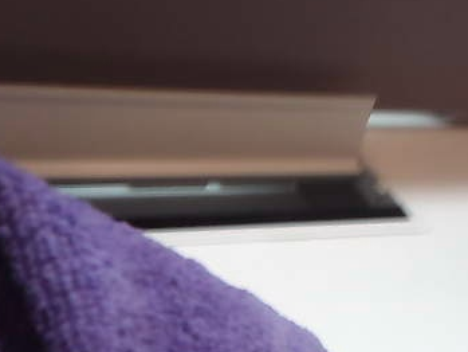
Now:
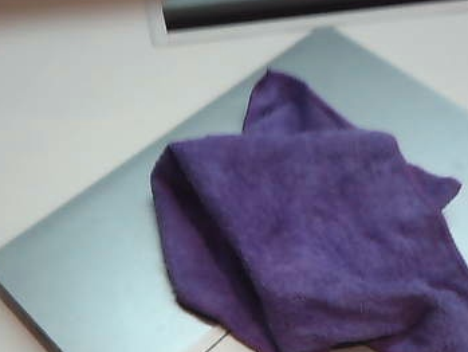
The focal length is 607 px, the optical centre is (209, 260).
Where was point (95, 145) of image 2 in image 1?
out of view
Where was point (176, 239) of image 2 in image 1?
out of view
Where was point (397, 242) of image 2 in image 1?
out of view
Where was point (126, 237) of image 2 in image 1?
out of view
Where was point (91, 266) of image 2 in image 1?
out of view
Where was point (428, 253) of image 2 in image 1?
out of view
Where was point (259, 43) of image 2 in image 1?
hidden
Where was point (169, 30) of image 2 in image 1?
out of view
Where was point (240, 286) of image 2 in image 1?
out of view
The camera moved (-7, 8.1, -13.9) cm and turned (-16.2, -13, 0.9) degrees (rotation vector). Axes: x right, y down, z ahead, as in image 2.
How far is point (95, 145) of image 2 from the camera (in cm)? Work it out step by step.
Same point in image 1: out of view, so can't triangulate
Estimated depth ≈ 45.1 cm
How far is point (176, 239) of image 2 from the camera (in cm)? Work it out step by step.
Same point in image 1: out of view, so can't triangulate
Estimated depth ≈ 36.6 cm
